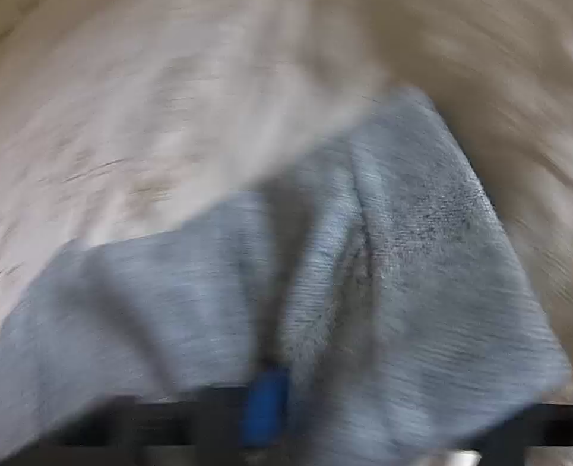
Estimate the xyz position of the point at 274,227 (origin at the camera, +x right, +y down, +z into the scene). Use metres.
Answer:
(-0.005, -0.002, 0.179)

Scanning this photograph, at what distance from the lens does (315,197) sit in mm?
171

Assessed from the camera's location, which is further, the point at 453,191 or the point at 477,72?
the point at 477,72

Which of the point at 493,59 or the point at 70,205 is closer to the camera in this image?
the point at 493,59

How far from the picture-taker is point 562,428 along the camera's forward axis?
2.69 inches

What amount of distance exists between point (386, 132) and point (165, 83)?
1.028 ft

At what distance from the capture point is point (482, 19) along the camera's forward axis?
18.8cm

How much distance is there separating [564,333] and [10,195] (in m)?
0.56

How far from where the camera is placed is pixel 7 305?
0.35m

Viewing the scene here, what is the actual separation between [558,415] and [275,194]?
139mm

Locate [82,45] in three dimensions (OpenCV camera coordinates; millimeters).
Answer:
(-361, -323, 663)

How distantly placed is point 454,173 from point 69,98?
1.795ft

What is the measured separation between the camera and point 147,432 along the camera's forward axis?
0.256 feet

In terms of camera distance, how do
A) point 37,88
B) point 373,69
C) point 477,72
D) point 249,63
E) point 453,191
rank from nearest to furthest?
point 453,191
point 477,72
point 373,69
point 249,63
point 37,88

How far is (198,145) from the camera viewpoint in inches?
13.70

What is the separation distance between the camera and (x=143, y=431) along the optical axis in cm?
7.8

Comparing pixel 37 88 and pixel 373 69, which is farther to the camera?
pixel 37 88

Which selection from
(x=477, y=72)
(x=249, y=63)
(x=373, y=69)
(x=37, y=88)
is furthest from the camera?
(x=37, y=88)

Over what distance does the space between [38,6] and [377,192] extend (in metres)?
1.80

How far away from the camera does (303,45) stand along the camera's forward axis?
0.33m

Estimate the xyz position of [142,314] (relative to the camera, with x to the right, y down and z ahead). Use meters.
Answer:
(-0.066, 0.035, 0.193)

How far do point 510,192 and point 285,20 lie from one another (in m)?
0.28

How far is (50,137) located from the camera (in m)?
0.49
